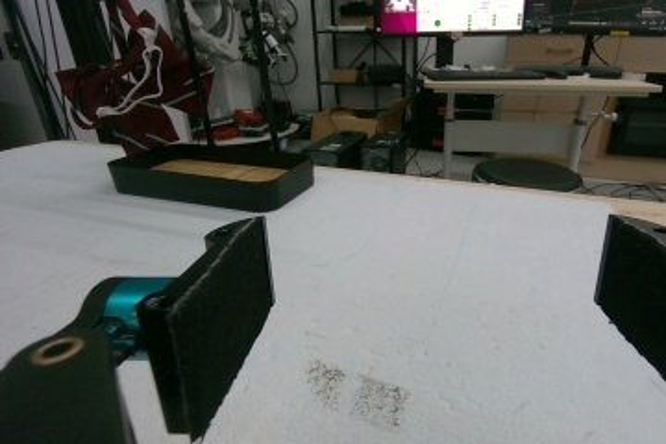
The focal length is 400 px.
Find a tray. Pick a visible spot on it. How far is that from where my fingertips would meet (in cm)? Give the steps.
Where the fingertips would meet: at (423, 245), depth ≈ 11.2 cm
Tray: at (230, 185), depth ≈ 36.8 cm
Forward = object depth - fingertip depth = 36.8 - 11.2 = 25.6 cm
Right of the fingertips ≈ -15.7 cm
Down from the fingertips ≈ -3.9 cm
Total distance = sqrt(forward^2 + right^2 + down^2) = sqrt(25.6^2 + (-15.7)^2 + (-3.9)^2) = 30.3 cm
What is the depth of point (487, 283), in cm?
26.1
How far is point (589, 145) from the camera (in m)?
2.291
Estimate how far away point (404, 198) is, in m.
0.399
